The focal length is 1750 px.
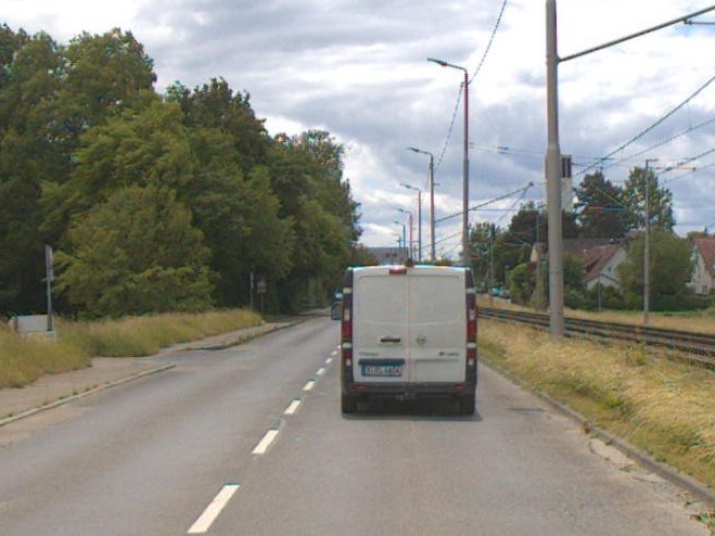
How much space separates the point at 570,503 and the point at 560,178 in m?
16.1

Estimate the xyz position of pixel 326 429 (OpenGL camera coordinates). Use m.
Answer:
(-0.38, -1.86, -21.29)

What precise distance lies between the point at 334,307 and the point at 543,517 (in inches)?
550

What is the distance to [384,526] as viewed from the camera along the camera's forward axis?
39.4ft

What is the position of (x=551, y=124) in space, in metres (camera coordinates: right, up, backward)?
(3.26, 2.31, -29.39)

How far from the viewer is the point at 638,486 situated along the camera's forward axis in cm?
1480

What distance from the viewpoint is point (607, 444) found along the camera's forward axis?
1924 cm

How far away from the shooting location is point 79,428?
73.7ft

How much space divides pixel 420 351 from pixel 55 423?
4.99m

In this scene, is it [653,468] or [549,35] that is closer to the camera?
[653,468]

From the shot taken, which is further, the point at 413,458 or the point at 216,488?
the point at 413,458

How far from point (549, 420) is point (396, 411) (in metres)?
2.49

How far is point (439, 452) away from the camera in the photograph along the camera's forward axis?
17.9 m

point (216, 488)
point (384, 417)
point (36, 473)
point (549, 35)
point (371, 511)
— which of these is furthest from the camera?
point (549, 35)

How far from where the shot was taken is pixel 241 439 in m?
19.8

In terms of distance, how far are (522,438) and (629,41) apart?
1129 cm

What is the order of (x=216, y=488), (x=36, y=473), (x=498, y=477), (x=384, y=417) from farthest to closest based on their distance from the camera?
(x=384, y=417), (x=36, y=473), (x=498, y=477), (x=216, y=488)

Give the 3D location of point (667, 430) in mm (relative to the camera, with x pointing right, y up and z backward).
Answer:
(2860, -1430, -16039)

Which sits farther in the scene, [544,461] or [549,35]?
[549,35]

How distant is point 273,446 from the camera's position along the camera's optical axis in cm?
1871

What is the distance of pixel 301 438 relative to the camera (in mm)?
19609

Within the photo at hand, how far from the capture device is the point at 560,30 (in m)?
29.5

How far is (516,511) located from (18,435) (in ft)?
33.0
